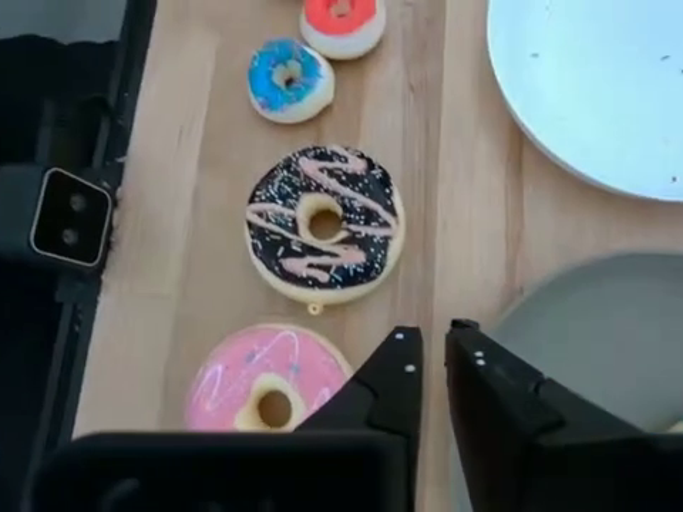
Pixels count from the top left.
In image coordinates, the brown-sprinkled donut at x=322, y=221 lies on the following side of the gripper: left.
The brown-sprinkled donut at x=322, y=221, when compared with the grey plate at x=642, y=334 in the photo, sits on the left.
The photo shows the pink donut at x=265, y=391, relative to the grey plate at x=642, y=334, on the left.
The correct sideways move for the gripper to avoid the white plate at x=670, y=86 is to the left.
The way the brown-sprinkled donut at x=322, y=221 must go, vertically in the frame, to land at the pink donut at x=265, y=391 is down.
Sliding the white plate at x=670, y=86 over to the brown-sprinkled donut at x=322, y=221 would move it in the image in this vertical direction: down.
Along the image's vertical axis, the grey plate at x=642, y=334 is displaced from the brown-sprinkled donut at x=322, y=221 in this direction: down.
